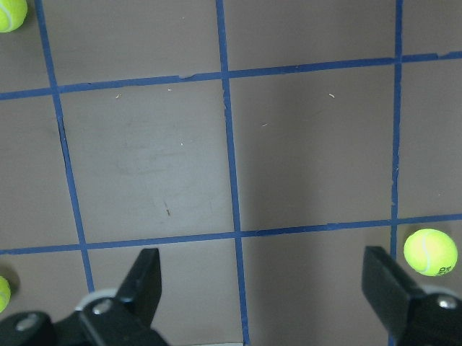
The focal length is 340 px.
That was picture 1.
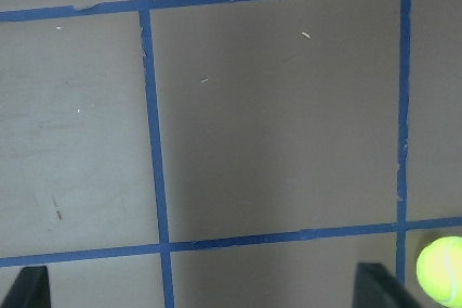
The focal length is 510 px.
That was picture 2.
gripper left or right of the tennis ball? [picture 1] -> left
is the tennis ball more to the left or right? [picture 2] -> right
